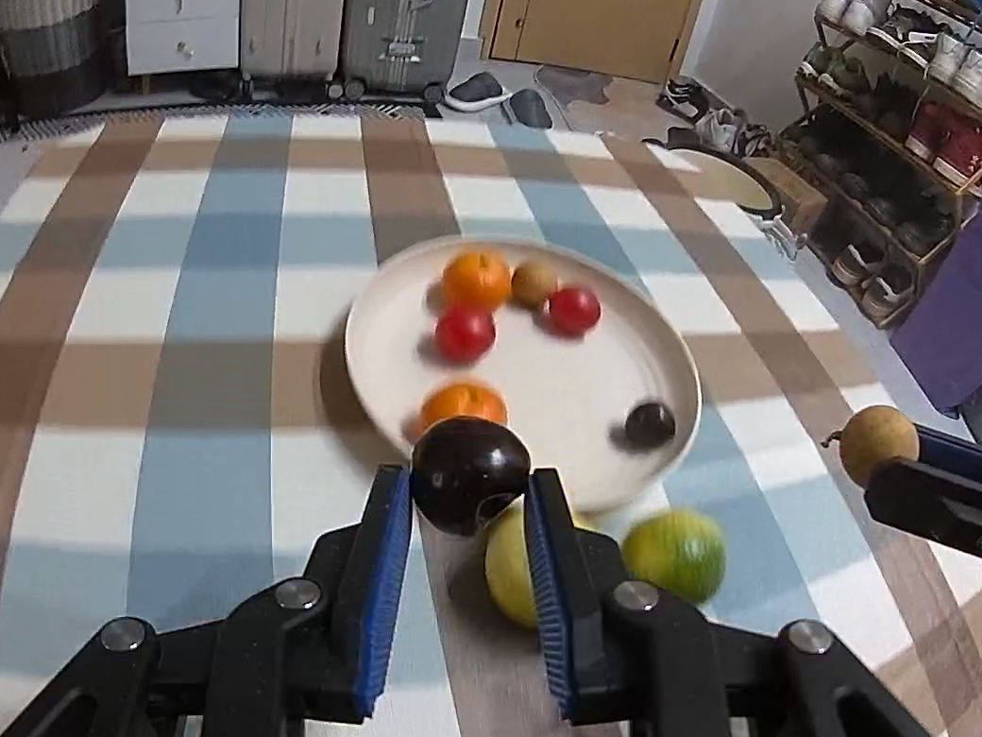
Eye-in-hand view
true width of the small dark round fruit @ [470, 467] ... 26 mm
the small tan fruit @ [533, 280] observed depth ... 360 mm
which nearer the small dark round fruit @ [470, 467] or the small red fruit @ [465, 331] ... the small dark round fruit
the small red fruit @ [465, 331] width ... 33 mm
